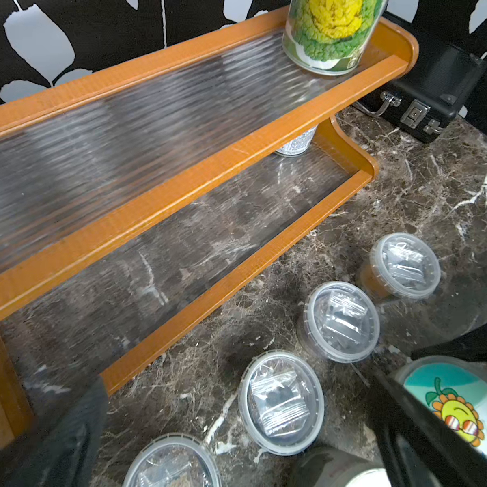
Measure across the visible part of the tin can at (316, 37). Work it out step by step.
Physical size ≈ 8.0 cm
Edges: (283, 37), (370, 37)
Size in pixels = 370 − 283 = 87 px
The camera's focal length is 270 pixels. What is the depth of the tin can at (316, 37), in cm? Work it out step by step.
Depth = focal length × physical size / size in pixels = 270 × 8.0 / 87 = 24.8 cm
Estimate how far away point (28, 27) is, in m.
0.375
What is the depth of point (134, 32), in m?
0.459
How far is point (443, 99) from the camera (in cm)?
43.1
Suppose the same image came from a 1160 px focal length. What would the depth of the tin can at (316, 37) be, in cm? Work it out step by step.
Depth = focal length × physical size / size in pixels = 1160 × 8.0 / 87 = 106.7 cm
